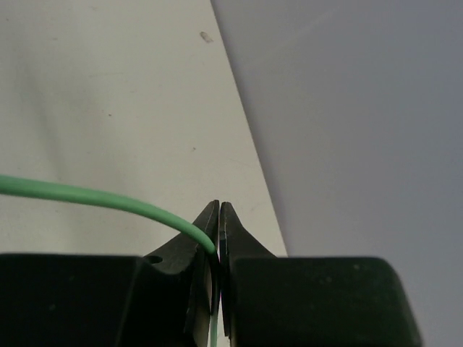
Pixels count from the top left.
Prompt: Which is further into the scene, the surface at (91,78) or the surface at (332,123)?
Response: The surface at (332,123).

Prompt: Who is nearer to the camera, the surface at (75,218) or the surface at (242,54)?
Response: The surface at (75,218).

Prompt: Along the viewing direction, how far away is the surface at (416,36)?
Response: About 40.9 cm.

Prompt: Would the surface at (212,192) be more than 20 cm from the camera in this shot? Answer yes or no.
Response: Yes.

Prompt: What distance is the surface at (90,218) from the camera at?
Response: About 36.9 cm.

